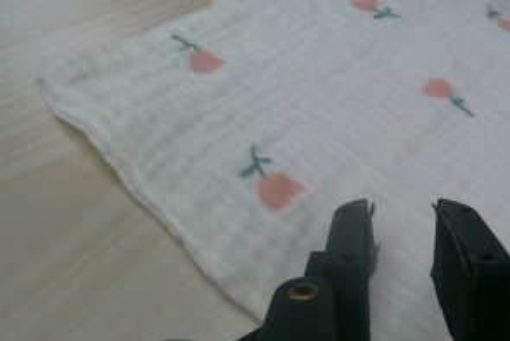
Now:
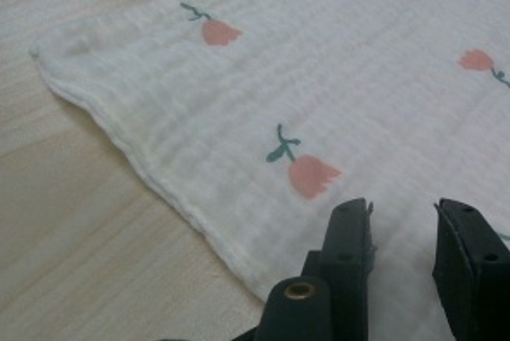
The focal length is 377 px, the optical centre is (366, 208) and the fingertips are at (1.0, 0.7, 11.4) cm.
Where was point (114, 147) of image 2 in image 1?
[106, 164]
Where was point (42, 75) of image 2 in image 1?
[46, 101]
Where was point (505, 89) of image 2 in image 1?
[463, 114]
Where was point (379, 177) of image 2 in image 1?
[340, 193]
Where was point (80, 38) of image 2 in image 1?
[81, 67]
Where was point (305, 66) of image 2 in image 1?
[280, 92]
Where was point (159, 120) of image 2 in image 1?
[147, 140]
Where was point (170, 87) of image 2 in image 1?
[158, 111]
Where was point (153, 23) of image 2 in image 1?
[146, 53]
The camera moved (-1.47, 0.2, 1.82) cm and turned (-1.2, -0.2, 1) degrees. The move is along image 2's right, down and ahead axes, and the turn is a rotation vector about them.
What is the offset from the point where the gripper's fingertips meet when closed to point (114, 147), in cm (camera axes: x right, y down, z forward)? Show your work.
Match in image 1: (106, 164)
Lens distortion: small
With the camera's turn undone = (106, 164) rotated by (1.2, 0.2, -1) degrees = (106, 161)
Parallax in y = 161 - 147 = 14 px
Pixels from centre = 161 - 208 = -47 px
Depth = (focal length × move down - pixels from centre × move ahead) / parallax = (377 × 0.2 - (-47) × 1.82) / 14 = (75.4 - (-85.54)) / 14 = 160.94 / 14 = 11.5 cm
Right of the camera = (x - centre x) × depth / focal length = (114 - 366) × 11.5 / 377 = -7.7 cm
Down from the camera = (y - centre y) × depth / focal length = (147 - 208) × 11.5 / 377 = -1.9 cm
Offset = (right, down, depth) - fingertips = (-7.7, -1.9, 11.5) - (1.0, 0.7, 11.4) = (-8.7, -2.6, 0.1) cm
Would the fingertips close on that exact spot? no
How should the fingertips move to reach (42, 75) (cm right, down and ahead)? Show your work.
Match in image 1: (46, 101)
Lens distortion: small
With the camera's turn undone = (46, 101) rotated by (1.2, 0.2, -1) degrees = (44, 98)
Parallax in y = 98 - 75 = 23 px
Pixels from centre = 98 - 208 = -110 px
Depth = (focal length × move down - pixels from centre × move ahead) / parallax = (377 × 0.2 - (-110) × 1.82) / 23 = (75.4 - (-200.2)) / 23 = 275.6 / 23 = 12.0 cm
Right of the camera ≈ -10.5 cm
Down from the camera ≈ -4.3 cm
Offset = (right, down, depth) - fingertips = (-10.5, -4.3, 12.0) - (1.0, 0.7, 11.4) = (-11.5, -5.0, 0.6) cm
Would the fingertips close on that exact spot? no
